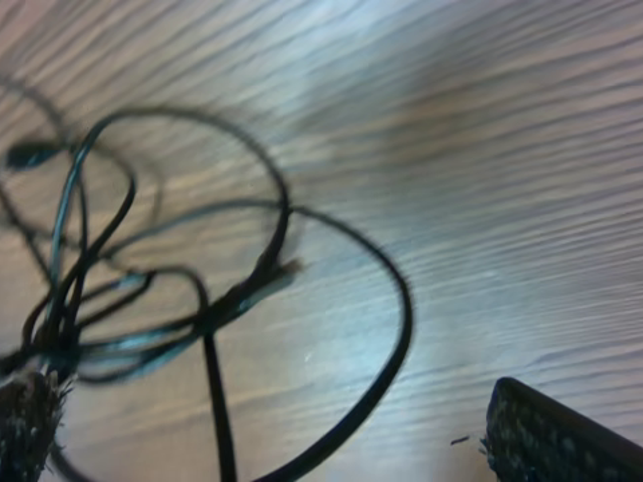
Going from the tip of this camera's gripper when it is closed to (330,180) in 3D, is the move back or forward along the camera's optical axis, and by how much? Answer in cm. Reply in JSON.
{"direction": "forward", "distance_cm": 14.5}

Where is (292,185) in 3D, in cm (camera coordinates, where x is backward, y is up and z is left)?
(-24.3, 3.1, 1.7)

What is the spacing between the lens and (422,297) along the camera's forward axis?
0.262 meters

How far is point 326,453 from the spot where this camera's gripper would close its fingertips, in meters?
0.270

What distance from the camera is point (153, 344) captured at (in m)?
0.312

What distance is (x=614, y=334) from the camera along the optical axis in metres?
0.254

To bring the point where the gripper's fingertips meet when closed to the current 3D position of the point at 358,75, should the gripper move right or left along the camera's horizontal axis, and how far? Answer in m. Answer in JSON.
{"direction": "right", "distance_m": 0.027}

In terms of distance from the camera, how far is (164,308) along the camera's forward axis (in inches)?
11.62

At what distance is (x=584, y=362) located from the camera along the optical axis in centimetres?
26.5

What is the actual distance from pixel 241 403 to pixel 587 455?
285 millimetres

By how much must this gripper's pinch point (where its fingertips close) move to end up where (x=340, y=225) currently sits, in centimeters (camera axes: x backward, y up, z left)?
(-15.5, 4.3, -2.0)

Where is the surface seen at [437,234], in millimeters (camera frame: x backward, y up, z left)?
(-244, 3, -62)

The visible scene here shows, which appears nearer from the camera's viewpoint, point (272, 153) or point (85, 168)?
point (272, 153)

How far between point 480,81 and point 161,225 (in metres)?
0.195

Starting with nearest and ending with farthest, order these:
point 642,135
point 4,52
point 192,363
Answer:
point 642,135 → point 4,52 → point 192,363

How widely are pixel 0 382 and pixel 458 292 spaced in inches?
15.48

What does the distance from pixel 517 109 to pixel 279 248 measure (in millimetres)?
143

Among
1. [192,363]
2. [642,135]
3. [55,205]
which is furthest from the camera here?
[192,363]

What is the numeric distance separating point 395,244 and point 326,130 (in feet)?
0.245

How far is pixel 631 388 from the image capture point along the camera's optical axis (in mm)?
268

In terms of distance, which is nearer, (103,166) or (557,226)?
(557,226)

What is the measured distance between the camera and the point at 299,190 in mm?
244

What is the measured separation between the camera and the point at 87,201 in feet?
0.876

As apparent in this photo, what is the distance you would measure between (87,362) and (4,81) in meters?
0.214

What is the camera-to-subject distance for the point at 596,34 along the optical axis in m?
0.196

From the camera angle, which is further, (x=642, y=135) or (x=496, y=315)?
(x=496, y=315)

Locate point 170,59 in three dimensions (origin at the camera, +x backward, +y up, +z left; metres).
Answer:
(-0.222, 0.096, 0.080)
